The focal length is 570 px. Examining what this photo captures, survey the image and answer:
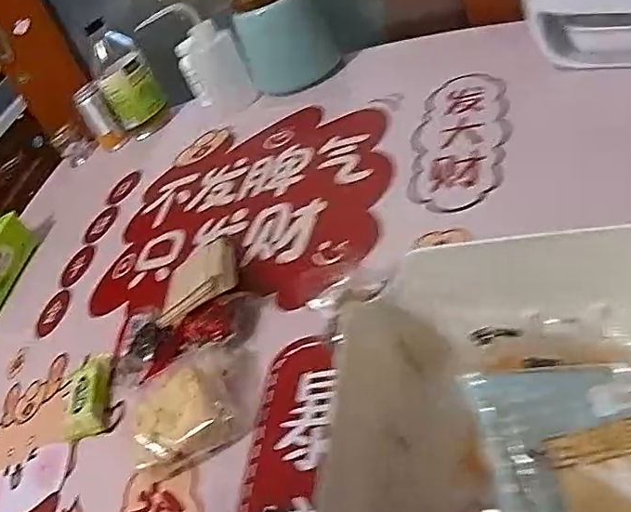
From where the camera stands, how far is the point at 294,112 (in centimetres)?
66.0

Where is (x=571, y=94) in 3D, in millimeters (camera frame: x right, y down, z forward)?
(228, -161, 481)

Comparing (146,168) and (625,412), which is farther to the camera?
(146,168)

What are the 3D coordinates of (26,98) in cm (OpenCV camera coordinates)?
(-56.4, -31.6, 96.1)

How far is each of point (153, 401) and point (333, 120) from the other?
0.358 meters

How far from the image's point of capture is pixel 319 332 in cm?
39.4

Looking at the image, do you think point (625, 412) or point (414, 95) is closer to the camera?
point (625, 412)

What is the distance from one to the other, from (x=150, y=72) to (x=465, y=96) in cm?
48.6

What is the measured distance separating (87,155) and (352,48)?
46.0 centimetres

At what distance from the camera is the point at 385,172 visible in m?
0.497

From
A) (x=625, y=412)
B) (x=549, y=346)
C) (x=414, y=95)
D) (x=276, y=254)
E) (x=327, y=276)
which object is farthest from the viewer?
(x=414, y=95)

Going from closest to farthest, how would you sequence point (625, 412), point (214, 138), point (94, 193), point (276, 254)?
1. point (625, 412)
2. point (276, 254)
3. point (214, 138)
4. point (94, 193)

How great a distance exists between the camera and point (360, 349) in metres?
0.267

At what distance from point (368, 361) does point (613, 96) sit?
36.5cm

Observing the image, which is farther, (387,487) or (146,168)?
(146,168)

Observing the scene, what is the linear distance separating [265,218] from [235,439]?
0.221 meters

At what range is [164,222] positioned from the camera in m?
0.605

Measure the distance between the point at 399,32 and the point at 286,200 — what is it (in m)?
0.370

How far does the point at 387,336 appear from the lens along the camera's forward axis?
296mm

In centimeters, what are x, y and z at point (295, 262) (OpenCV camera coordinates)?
(-1.6, 0.5, 45.9)

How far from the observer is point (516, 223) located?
38.9 centimetres

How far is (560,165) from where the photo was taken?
1.360 ft

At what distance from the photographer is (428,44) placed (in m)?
0.666
